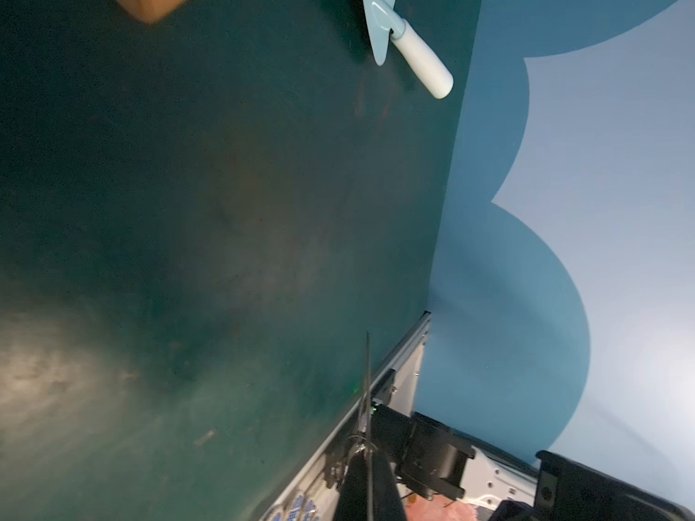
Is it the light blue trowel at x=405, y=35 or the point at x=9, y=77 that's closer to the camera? The point at x=9, y=77 is in front.
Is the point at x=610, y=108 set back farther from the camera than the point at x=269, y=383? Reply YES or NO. YES.
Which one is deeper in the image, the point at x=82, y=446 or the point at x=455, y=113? Probably the point at x=455, y=113.
